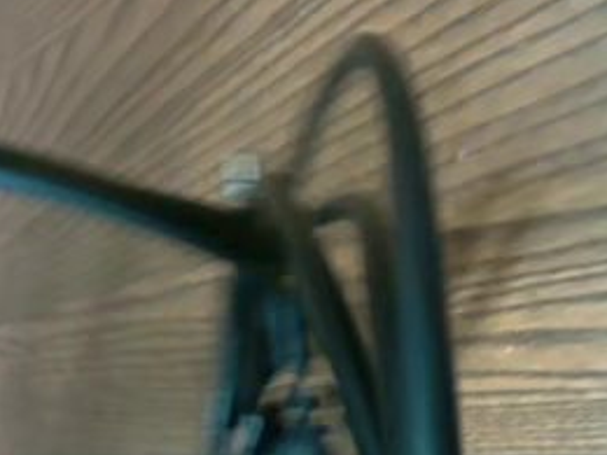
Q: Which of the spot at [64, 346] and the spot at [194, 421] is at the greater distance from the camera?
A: I'd go with the spot at [64, 346].
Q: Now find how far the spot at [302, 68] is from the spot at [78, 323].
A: 0.186 metres
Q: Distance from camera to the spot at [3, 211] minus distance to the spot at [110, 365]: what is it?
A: It's 0.075 metres farther away.
